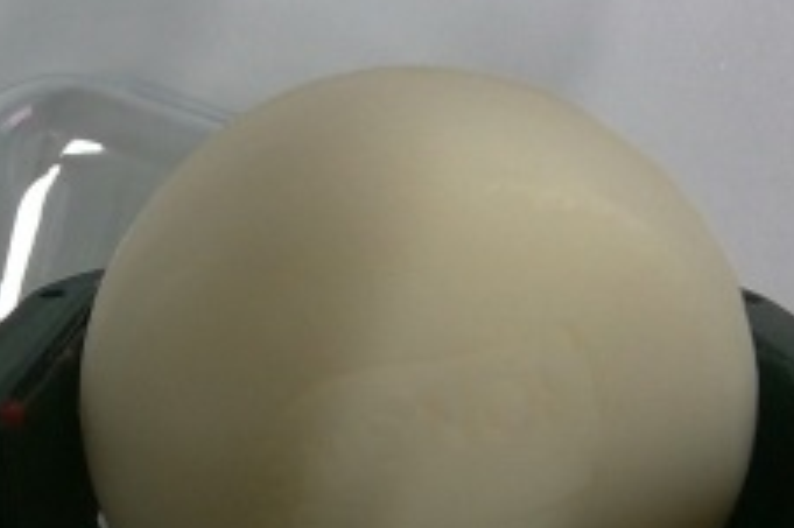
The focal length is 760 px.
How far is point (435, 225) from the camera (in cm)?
6.3
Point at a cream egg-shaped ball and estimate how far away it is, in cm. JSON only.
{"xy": [417, 379], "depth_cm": 6.5}
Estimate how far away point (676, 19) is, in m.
0.14
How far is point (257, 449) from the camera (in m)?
0.07
